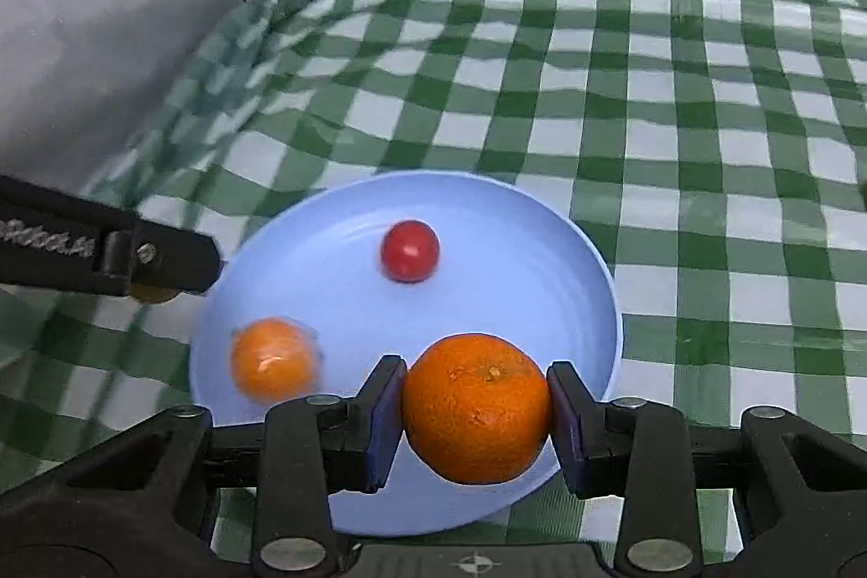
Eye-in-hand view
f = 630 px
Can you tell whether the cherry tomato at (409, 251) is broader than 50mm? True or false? false
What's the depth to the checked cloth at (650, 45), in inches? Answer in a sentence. The range from the camera to the checked cloth at (650, 45) is 17.7in.
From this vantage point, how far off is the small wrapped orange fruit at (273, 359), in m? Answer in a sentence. From the viewpoint of this photo, the small wrapped orange fruit at (273, 359) is 0.253m away.
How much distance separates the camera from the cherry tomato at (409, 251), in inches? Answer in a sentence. Looking through the camera, the cherry tomato at (409, 251) is about 11.9in away.
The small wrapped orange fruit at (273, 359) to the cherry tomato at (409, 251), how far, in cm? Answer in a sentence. From the small wrapped orange fruit at (273, 359) to the cherry tomato at (409, 251) it is 8.6cm.
